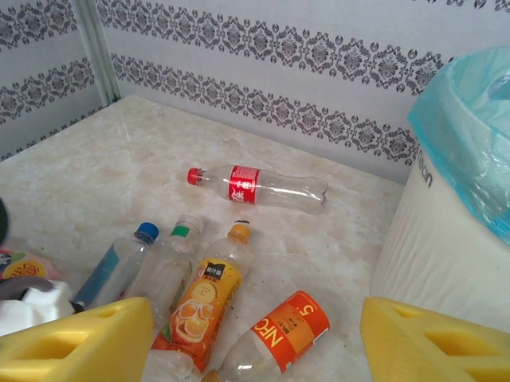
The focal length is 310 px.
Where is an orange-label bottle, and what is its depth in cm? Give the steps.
Position in the image: (289, 330)
Opposite edges: (268, 349), (320, 308)
Size in pixels = √((320 - 268)² + (349 - 308)²) = 66 px
Actual size ≈ 7.3 cm
Distance from the camera = focal length × actual size / size in pixels = 310 × 7.3 / 66 = 34.3 cm
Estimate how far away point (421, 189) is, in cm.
27.7
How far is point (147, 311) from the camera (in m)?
0.09
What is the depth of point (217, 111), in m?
0.75
